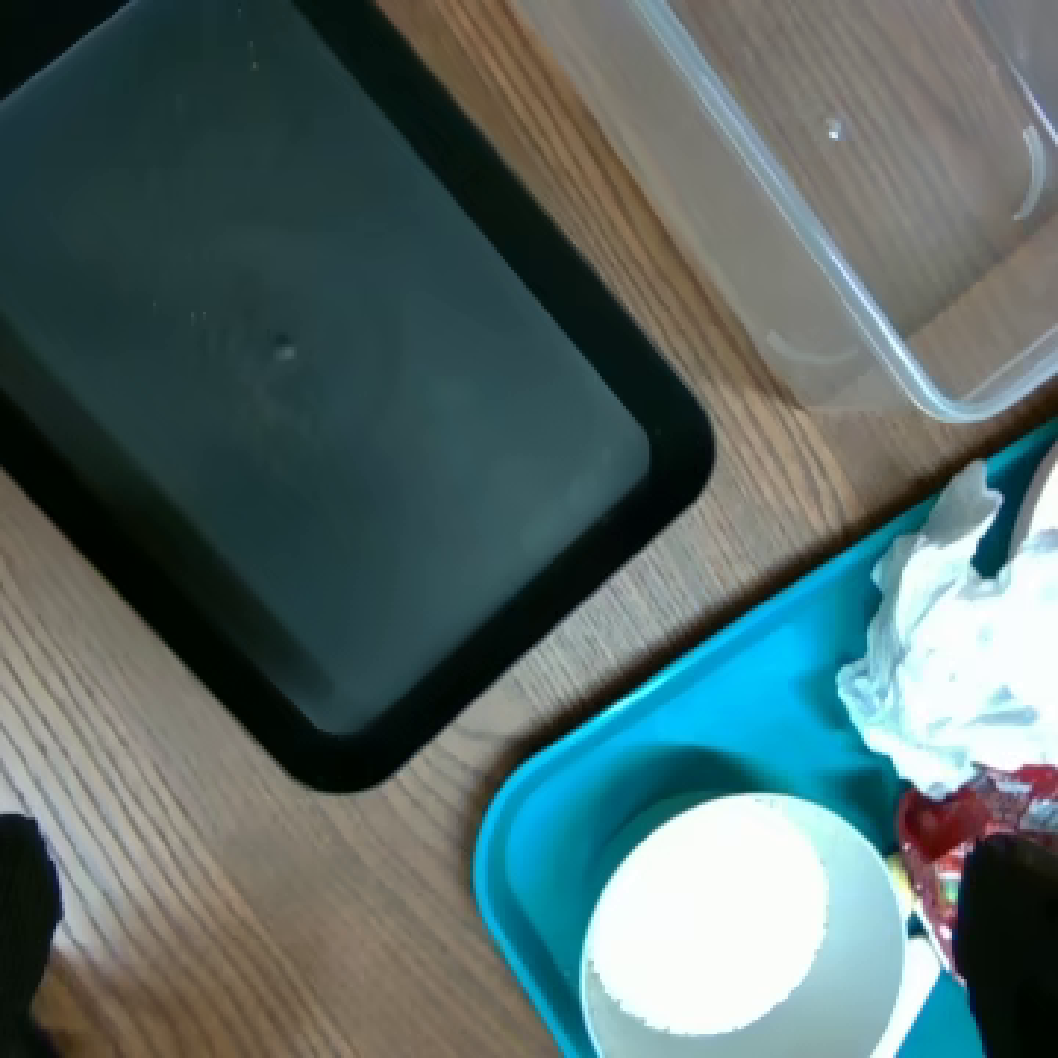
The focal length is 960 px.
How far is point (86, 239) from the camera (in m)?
0.33
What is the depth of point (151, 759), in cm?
34.1
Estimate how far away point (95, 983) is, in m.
0.34
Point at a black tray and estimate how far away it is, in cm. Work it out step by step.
Pixel: (351, 559)
Endpoints: (40, 502), (456, 112)
Span in pixels = sqrt((456 - 40)^2 + (502 - 112)^2) = 570 px
Physical span: about 20.4 cm
Distance from the camera = focal length * physical span / span in pixels = 960 * 20.4 / 570 = 34.4 cm
